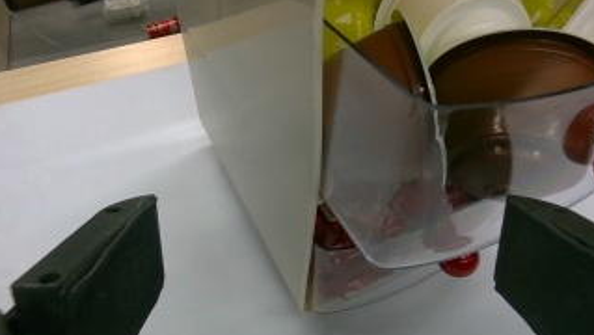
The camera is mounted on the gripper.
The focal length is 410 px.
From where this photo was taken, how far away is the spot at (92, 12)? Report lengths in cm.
180.9 cm.
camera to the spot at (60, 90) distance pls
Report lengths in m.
Looks like 0.370 m.
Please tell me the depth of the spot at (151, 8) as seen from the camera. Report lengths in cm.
I'd say 184.4 cm.
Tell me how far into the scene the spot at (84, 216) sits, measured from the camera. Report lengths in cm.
Roughly 25.2 cm from the viewpoint.
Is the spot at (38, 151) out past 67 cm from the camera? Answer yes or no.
No
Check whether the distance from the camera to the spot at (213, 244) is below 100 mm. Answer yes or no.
No
